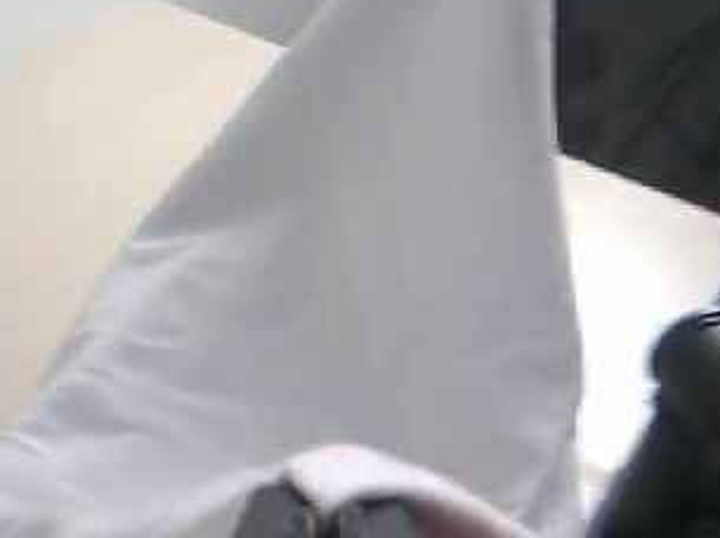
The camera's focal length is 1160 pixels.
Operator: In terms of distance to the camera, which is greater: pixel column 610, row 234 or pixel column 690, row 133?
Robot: pixel column 690, row 133
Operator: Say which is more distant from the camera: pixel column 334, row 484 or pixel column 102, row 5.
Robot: pixel column 102, row 5
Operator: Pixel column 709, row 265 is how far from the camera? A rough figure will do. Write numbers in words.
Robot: forty inches
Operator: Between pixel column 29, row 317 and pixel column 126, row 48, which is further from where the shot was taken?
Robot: pixel column 126, row 48
